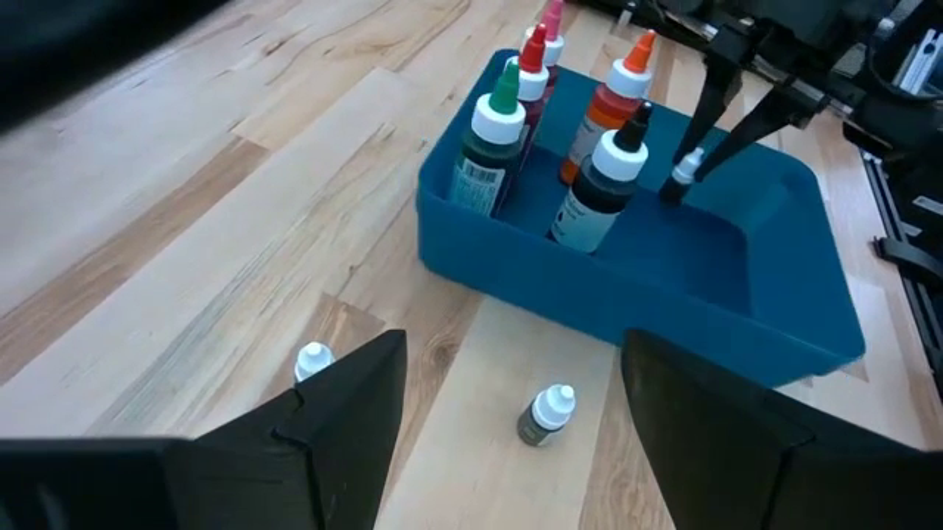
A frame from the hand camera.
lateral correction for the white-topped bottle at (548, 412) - right: 2.5 cm
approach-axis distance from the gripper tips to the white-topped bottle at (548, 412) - 9.4 cm
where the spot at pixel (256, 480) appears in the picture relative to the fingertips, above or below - below
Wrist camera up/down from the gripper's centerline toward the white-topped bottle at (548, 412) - down
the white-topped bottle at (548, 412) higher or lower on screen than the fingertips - lower
